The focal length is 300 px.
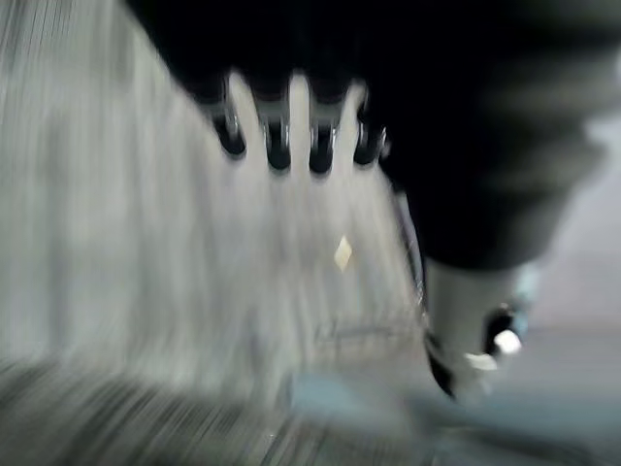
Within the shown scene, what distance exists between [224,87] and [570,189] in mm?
133

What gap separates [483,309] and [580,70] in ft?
0.353

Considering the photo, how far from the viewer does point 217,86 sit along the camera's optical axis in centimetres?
12.6

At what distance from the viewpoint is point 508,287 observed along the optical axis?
0.398 feet

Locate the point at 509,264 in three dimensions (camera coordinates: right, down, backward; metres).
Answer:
(0.072, 0.005, -0.113)

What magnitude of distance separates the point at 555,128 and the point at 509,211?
0.157ft

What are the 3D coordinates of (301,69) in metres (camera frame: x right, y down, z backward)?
(-0.004, -0.043, -0.072)

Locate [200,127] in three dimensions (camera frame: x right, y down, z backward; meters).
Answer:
(-0.242, -0.255, -0.631)

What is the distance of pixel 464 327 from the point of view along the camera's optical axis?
0.145 metres

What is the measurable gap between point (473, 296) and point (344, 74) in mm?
108

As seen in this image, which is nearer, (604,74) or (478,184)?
(604,74)

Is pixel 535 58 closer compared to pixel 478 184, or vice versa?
pixel 535 58

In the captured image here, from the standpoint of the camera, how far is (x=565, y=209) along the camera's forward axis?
0.317 ft

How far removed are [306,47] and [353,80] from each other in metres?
0.013

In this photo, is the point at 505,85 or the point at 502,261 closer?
the point at 505,85

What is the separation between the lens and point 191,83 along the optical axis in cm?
11.5

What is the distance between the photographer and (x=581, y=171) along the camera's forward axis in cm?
8.6

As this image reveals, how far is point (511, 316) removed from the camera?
13.1 cm

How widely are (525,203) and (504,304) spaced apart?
5.1cm

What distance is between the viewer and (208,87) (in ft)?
0.414

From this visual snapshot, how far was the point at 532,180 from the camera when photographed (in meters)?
0.090
